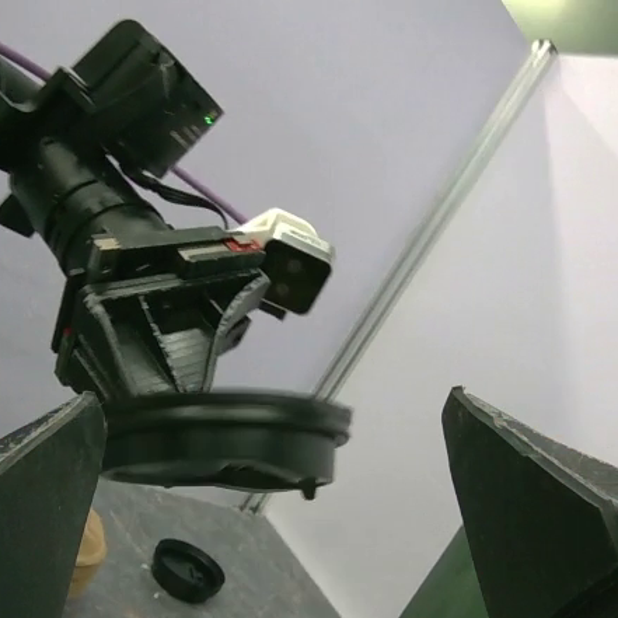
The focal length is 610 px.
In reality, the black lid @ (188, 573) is 8.9 cm wide.
